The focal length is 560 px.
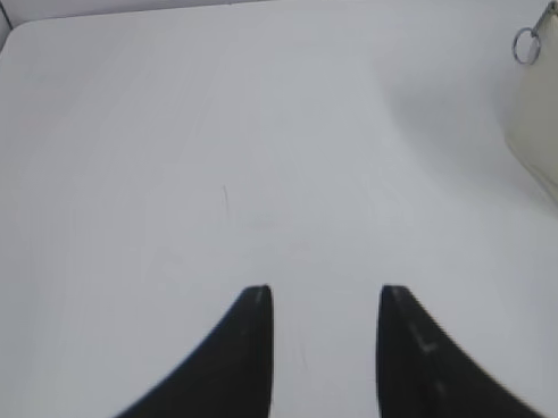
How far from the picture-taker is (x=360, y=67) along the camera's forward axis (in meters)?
0.579

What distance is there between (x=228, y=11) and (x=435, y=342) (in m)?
0.647

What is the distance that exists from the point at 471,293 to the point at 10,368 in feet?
0.990

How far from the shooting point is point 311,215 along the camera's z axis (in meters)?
0.440

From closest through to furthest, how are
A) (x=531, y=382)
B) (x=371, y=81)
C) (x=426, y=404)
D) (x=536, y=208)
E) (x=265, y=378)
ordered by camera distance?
(x=426, y=404) < (x=265, y=378) < (x=531, y=382) < (x=536, y=208) < (x=371, y=81)

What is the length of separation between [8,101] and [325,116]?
1.047 ft

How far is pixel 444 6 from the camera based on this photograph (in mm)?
657

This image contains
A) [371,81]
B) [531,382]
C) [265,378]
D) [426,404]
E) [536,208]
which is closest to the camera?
[426,404]

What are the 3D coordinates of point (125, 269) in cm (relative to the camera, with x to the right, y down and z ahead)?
(-11.1, 4.4, 41.9)

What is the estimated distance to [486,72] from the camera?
558 mm

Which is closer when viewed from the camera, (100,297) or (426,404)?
(426,404)

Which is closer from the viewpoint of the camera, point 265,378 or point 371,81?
point 265,378

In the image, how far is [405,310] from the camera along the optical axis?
10.4cm

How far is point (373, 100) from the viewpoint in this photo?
21.23 inches

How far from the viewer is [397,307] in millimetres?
105

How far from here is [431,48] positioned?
0.597 meters

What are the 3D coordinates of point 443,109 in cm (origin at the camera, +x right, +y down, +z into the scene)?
(15.7, -9.5, 52.2)

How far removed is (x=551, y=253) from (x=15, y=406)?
1.199 ft

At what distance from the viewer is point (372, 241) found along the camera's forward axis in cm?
41.8

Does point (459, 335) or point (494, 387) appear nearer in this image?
point (494, 387)

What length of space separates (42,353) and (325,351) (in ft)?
0.595

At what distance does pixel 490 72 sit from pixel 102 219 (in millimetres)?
399

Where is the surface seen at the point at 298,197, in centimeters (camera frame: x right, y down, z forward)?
(1.6, -1.0, 45.5)
